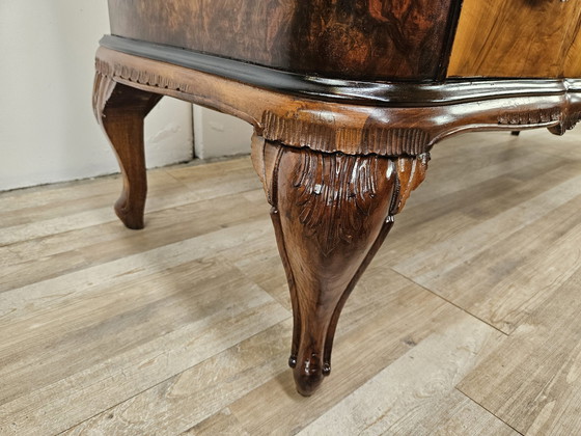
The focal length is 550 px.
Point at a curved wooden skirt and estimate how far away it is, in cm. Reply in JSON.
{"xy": [317, 158], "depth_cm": 50.5}
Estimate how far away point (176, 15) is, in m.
0.651
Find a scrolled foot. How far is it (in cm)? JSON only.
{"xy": [329, 234], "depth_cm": 52.2}
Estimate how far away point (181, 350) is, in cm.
77.0
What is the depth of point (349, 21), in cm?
47.3
